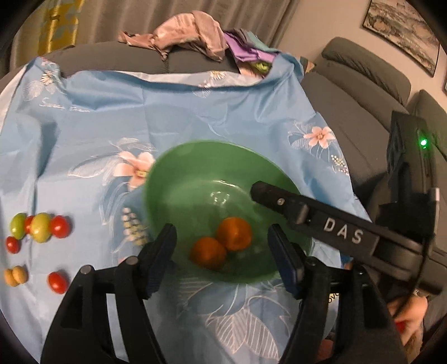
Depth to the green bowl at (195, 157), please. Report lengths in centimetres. 25.1 centimetres
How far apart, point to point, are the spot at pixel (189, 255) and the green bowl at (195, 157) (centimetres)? 14.0 centimetres
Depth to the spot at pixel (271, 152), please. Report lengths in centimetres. 44.9 centimetres
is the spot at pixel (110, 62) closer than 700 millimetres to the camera Yes
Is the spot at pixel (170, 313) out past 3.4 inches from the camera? Yes
